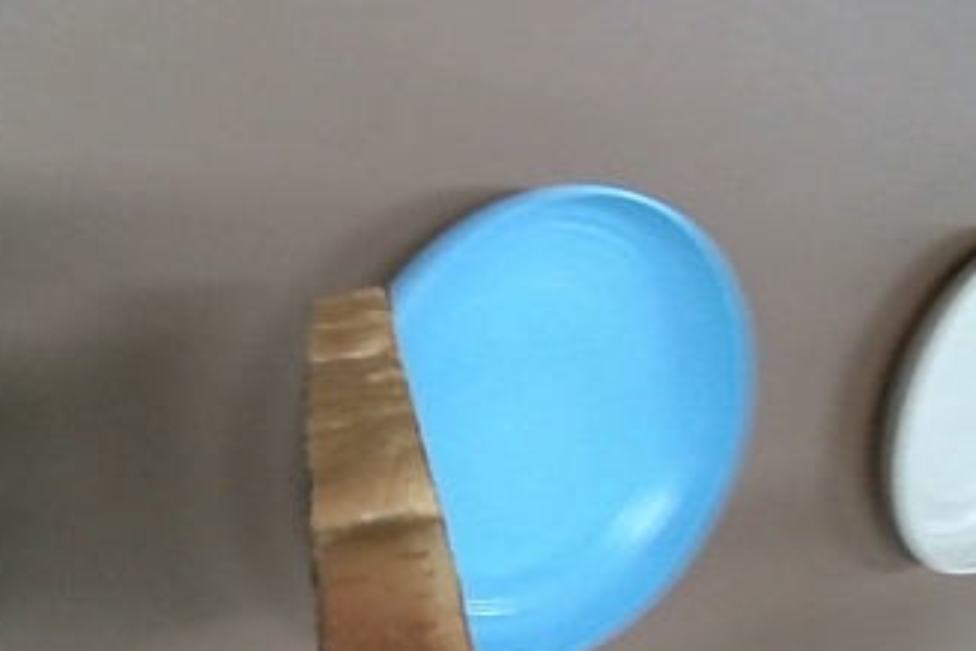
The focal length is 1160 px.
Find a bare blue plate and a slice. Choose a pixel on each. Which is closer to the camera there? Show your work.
Bare blue plate: at (586, 416), depth ≈ 48.7 cm
Slice: at (392, 580), depth ≈ 14.6 cm
Comparison: 14.6 < 48.7
Closer to the camera: slice
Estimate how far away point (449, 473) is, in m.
0.457
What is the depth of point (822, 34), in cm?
49.4
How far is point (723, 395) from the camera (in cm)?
50.6
